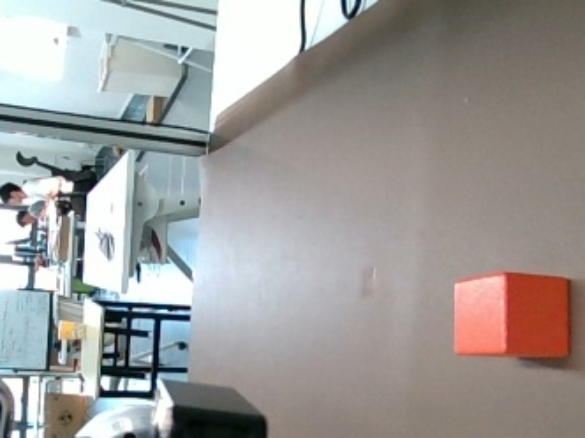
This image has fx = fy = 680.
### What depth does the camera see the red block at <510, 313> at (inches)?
Estimated at 15.3 in.

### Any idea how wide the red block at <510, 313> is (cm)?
About 6.4 cm, judging by the image.

